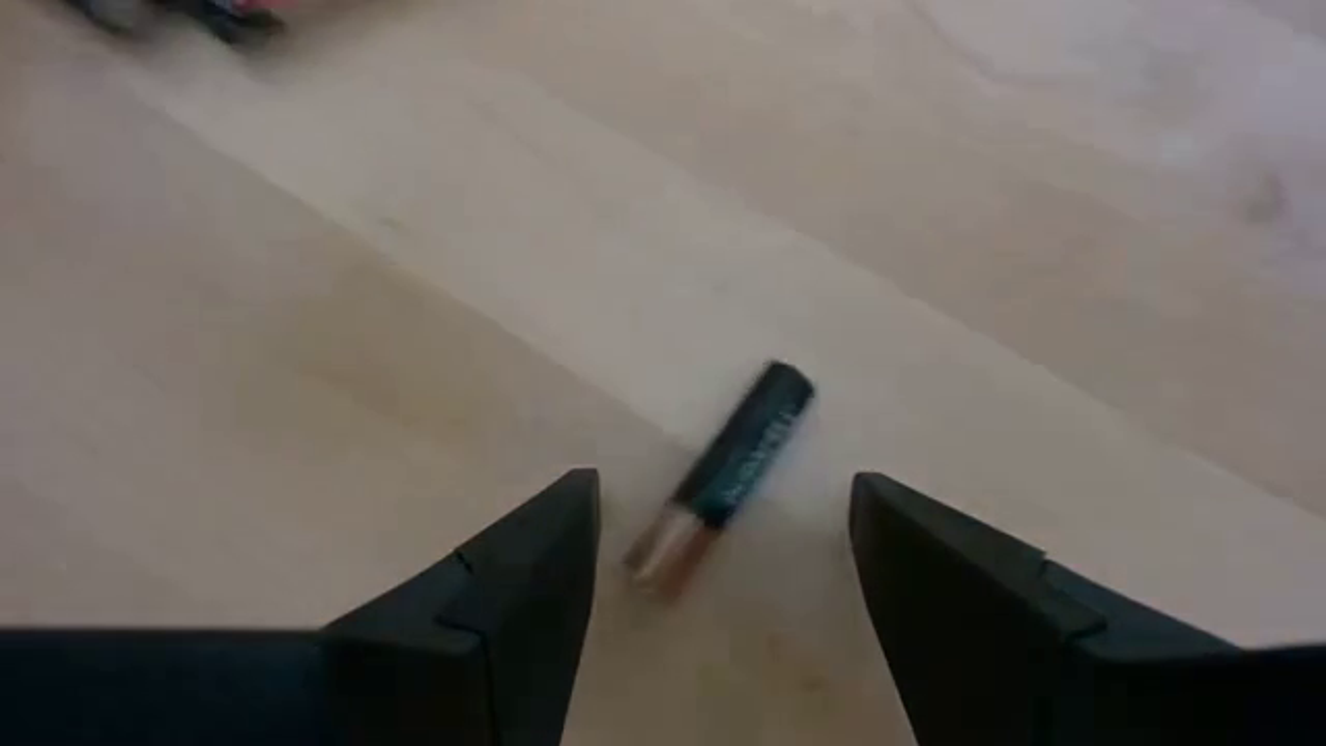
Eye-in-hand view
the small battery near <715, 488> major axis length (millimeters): 41
